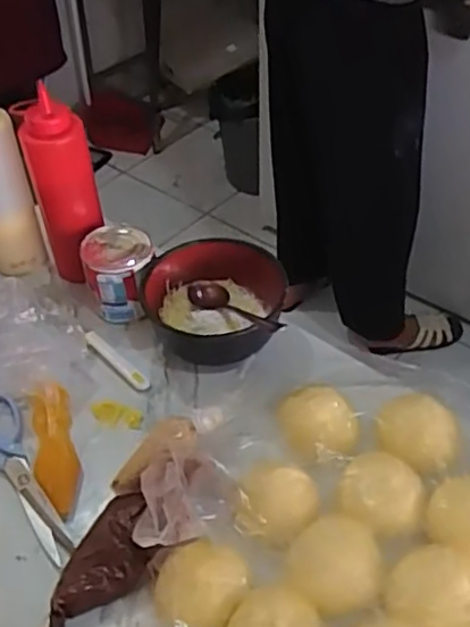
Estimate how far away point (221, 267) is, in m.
0.694
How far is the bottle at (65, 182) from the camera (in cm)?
76.4
